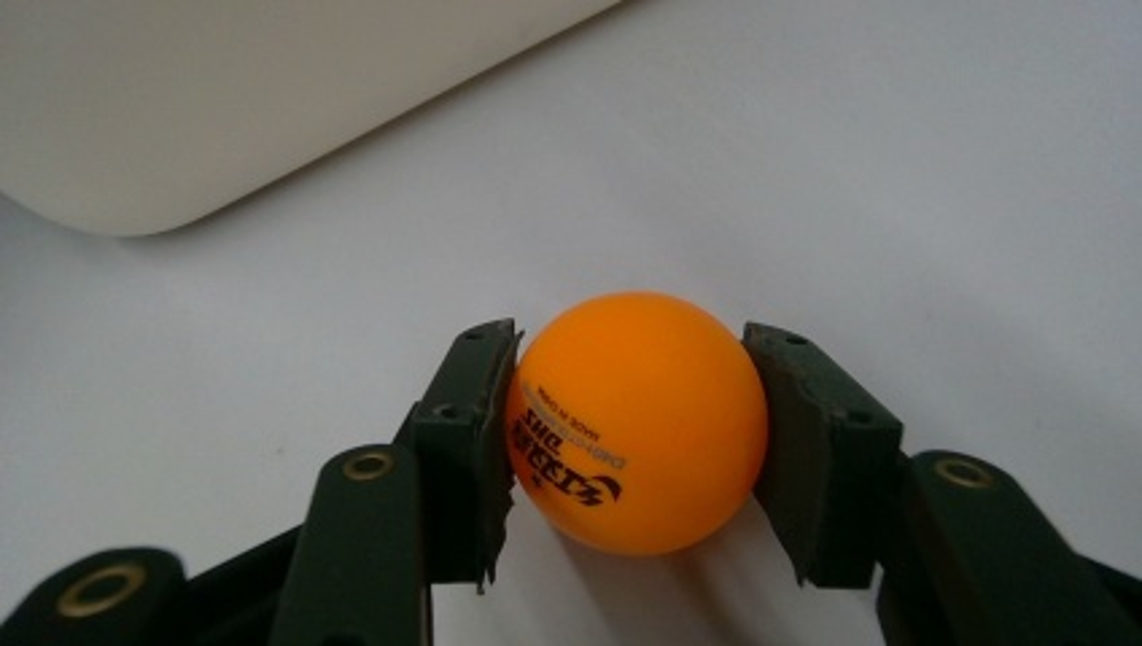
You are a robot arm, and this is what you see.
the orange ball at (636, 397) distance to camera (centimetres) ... 6.4
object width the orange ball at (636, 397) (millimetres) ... 32
